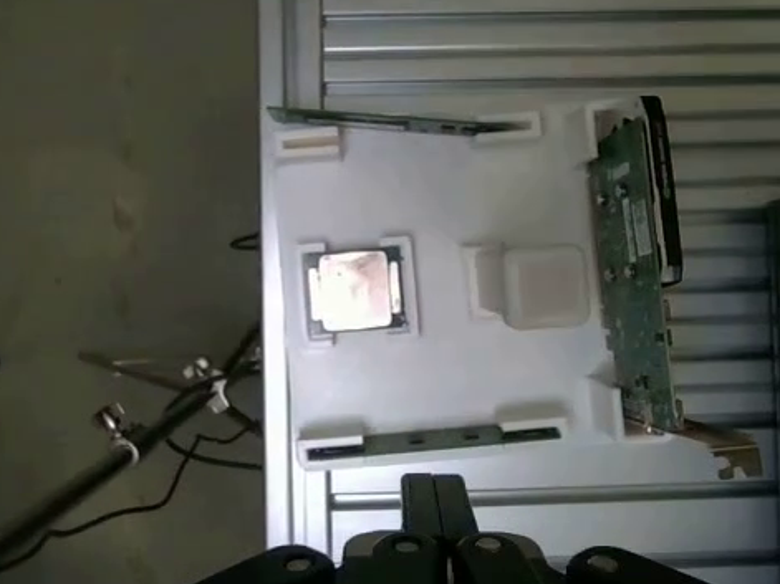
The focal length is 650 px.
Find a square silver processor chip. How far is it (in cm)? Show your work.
Pixel: (355, 287)
Edge pixels: (308, 294), (399, 286)
Apparent size = √((399 - 308)² + (294 - 286)²) = 91 px
True size ≈ 5.0 cm
Distance from the camera = focal length · true size / apparent size = 650 · 5.0 / 91 = 35.7 cm
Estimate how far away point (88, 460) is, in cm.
123.4
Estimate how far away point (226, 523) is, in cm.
122.2
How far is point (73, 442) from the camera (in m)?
1.237
